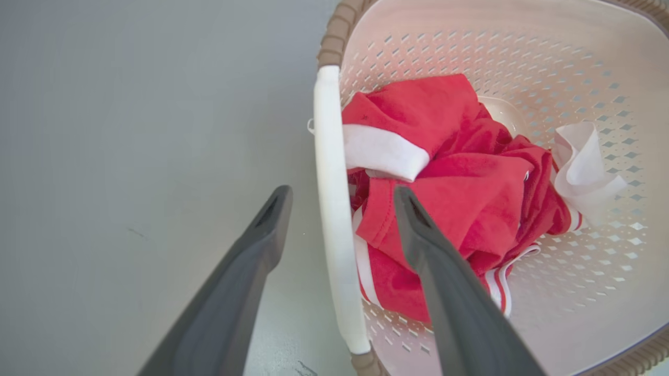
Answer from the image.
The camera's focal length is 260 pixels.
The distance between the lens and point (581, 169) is 20 centimeters.
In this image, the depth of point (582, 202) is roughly 19 centimeters.
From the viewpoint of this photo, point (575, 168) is 20 centimeters away.
